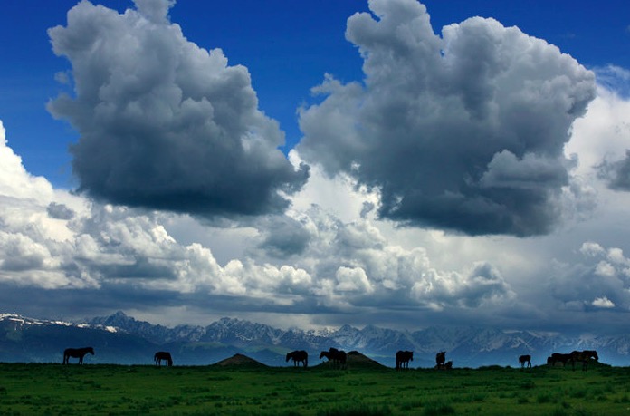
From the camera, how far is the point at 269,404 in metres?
51.5

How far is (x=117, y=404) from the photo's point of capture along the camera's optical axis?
176 ft

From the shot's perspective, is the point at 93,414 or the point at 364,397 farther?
the point at 364,397

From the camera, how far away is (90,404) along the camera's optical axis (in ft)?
176

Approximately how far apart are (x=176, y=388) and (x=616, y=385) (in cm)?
4518

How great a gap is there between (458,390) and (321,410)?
1036 inches

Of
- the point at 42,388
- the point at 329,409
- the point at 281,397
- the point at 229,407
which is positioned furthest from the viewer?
the point at 42,388

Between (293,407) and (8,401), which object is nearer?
(293,407)

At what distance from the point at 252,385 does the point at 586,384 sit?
36920 millimetres

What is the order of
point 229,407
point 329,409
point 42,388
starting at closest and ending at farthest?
point 329,409 < point 229,407 < point 42,388

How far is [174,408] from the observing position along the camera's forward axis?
51.4 m

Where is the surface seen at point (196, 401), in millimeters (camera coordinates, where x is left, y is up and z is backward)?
(10250, -16809, -57188)

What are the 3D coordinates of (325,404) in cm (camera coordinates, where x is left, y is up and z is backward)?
(-78, -1465, -4916)

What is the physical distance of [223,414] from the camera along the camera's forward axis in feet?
143

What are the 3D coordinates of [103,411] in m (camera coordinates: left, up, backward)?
(15.69, -15.06, -48.94)

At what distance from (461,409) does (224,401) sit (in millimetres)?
23778

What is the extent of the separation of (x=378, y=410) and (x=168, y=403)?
2198 centimetres

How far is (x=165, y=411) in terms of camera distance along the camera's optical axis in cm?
4788

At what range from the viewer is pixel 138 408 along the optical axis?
166 feet

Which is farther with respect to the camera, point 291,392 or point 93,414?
point 291,392

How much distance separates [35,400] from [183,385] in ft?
73.4

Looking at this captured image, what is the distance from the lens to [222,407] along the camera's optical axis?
167 feet

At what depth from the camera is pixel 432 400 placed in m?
47.2
